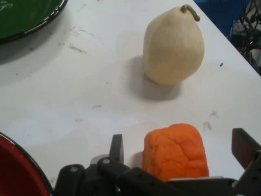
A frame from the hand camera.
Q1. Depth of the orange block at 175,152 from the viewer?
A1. I'd say 200 millimeters.

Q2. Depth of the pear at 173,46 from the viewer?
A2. I'd say 244 millimeters.

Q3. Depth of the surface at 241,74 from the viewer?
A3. I'd say 344 millimeters.

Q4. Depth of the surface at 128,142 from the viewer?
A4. I'd say 252 millimeters.

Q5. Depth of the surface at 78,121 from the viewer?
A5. I'd say 252 millimeters.

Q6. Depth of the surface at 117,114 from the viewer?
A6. I'd say 266 millimeters.

